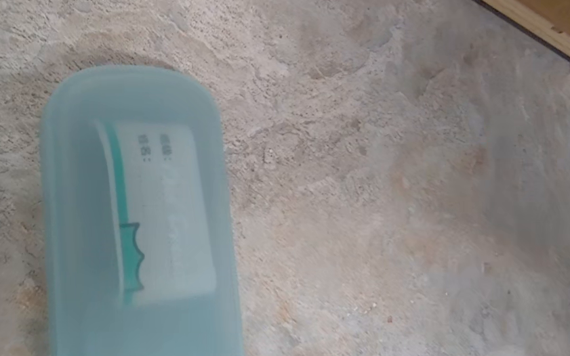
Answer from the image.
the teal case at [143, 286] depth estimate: 15.7 centimetres.
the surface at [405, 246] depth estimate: 27.4 centimetres.
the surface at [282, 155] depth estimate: 22.8 centimetres.
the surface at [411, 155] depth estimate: 28.7 centimetres.
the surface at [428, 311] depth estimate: 27.9 centimetres.
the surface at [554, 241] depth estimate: 36.3 centimetres.
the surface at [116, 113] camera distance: 15.6 centimetres.
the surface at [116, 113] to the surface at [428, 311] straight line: 19.7 centimetres.
